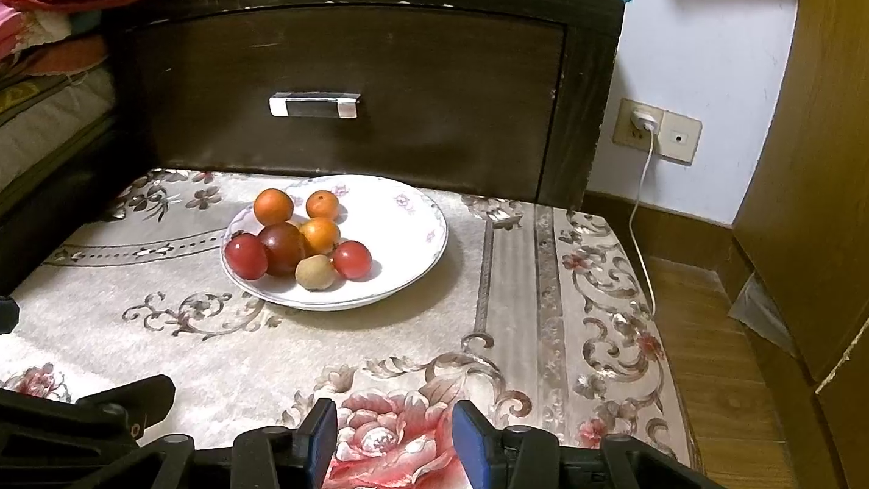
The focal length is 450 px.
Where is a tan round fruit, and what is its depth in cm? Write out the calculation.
Pixel: (317, 274)
Endpoints: (297, 281), (332, 266)
Size in the image = sqrt((332 - 297)^2 + (281 - 266)^2) = 38 px
Physical size ≈ 2.8 cm
Depth = focal length * physical size / size in the image = 450 * 2.8 / 38 = 33.2 cm
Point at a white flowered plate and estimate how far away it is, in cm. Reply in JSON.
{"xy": [398, 221], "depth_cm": 38.8}
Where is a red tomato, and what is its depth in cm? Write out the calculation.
Pixel: (350, 260)
Endpoints: (333, 260), (372, 260)
Size in the image = 372 - 333 = 39 px
Physical size ≈ 2.9 cm
Depth = focal length * physical size / size in the image = 450 * 2.9 / 39 = 33.5 cm
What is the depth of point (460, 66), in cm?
35.6
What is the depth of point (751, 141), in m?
0.624
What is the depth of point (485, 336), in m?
0.306
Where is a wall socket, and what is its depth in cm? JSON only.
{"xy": [679, 136], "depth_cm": 66.7}
